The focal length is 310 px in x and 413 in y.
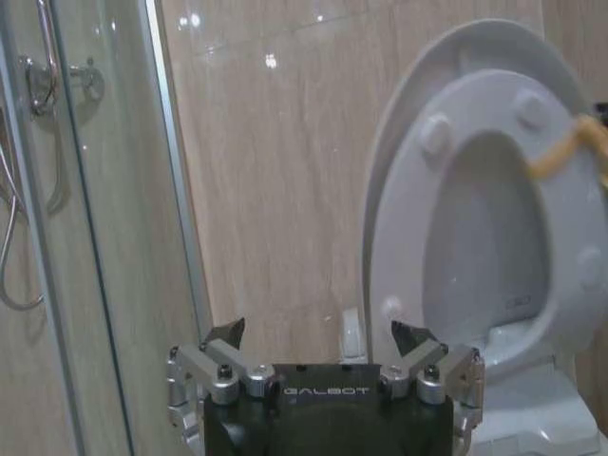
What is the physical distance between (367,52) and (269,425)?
0.84 meters

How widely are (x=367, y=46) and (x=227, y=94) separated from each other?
393 mm

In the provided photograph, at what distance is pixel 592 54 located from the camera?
2.345ft

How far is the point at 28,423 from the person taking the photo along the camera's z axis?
88.1cm

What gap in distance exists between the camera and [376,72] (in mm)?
837

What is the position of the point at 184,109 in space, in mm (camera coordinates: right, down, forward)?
(-342, -258, 853)

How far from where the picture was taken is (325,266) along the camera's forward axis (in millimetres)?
873

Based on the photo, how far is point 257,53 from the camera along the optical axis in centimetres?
84.0

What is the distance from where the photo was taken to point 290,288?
0.88 m

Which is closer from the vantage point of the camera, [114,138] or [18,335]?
[114,138]

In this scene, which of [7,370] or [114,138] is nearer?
[114,138]

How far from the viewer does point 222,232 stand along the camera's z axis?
2.864 ft

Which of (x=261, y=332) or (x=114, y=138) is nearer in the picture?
(x=114, y=138)

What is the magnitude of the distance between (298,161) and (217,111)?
0.815 feet

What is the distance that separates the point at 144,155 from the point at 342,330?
0.58 meters

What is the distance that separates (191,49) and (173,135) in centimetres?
19.2

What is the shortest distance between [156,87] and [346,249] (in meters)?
0.60

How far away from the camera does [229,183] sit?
864 millimetres

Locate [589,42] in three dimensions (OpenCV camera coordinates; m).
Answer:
(0.656, -0.337, 0.718)

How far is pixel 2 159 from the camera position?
2.636 ft

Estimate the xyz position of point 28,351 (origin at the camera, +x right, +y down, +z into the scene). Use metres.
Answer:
(-0.801, 0.252, 0.880)
